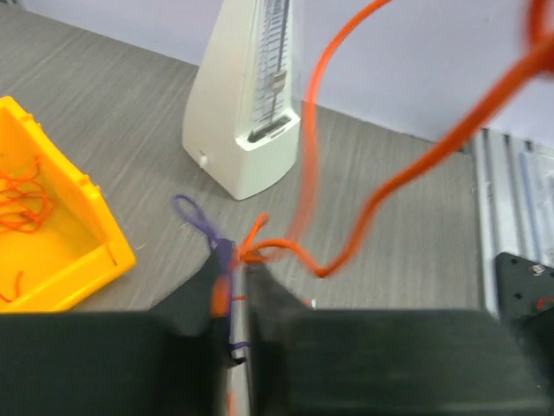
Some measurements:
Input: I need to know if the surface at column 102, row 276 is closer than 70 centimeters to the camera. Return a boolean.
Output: true
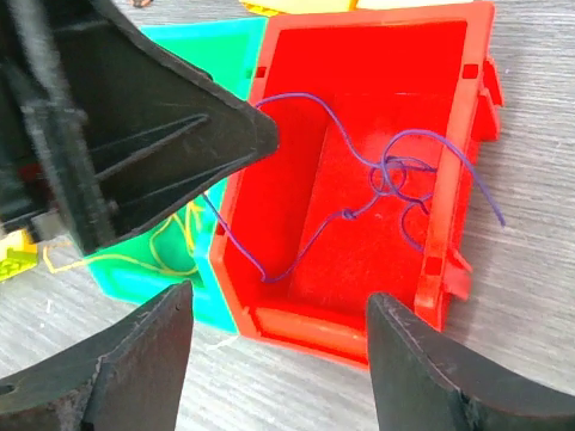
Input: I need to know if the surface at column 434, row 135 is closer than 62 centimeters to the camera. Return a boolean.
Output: true
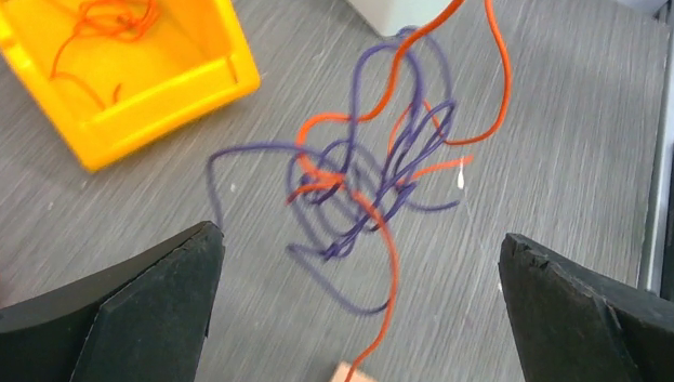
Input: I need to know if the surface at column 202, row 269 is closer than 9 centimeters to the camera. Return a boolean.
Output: false
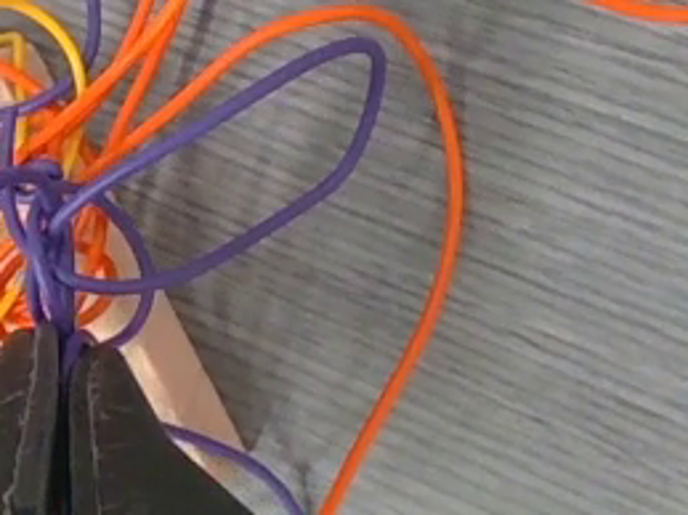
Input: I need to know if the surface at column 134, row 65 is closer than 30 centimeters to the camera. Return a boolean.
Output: true
